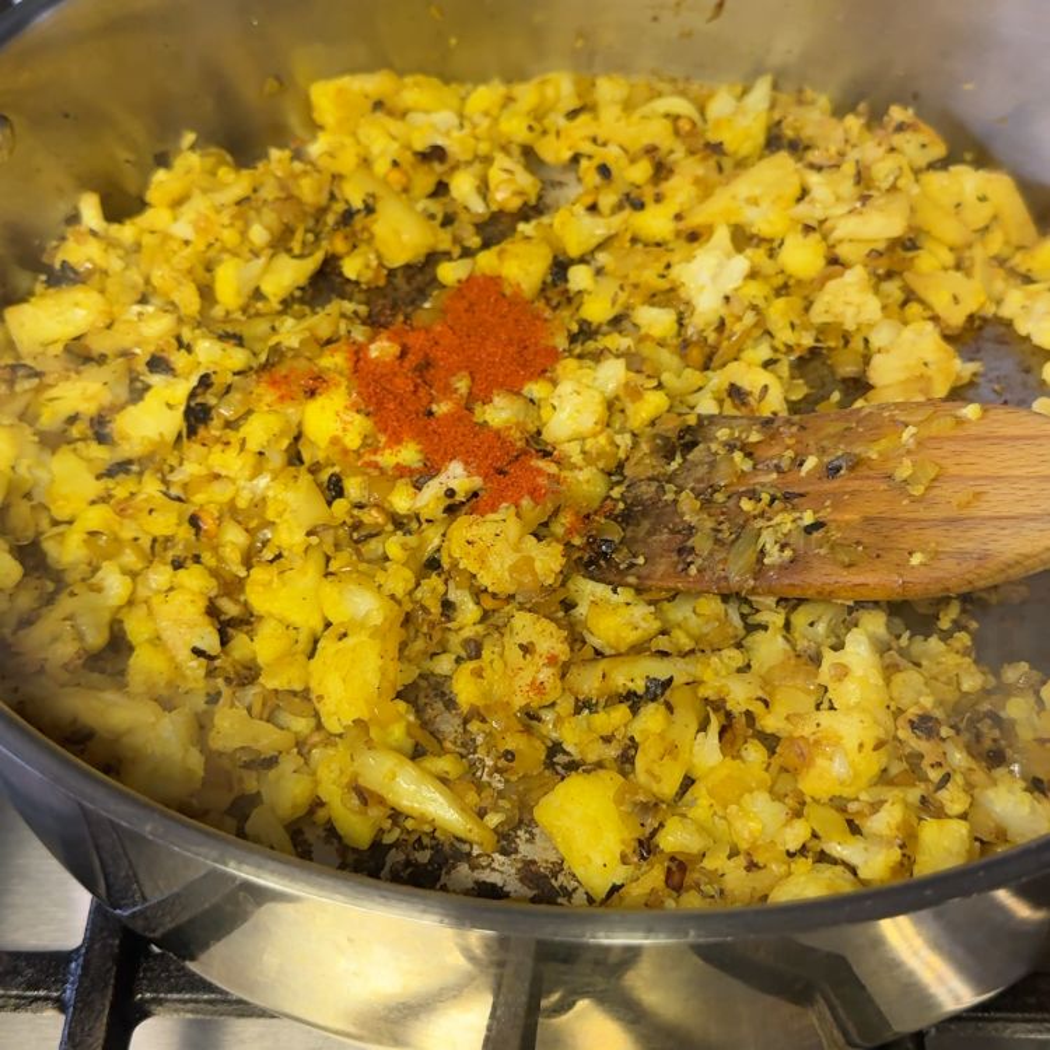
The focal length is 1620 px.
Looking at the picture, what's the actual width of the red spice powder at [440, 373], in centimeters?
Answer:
5.8 cm
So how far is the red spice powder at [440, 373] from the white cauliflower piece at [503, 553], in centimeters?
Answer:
6.4 cm
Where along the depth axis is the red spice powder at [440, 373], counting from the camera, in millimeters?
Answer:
435 mm
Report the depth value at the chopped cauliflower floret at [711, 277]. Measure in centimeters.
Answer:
45.0 cm
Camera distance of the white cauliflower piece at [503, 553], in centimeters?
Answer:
39.7 cm
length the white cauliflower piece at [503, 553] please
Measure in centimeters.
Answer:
2.9 cm
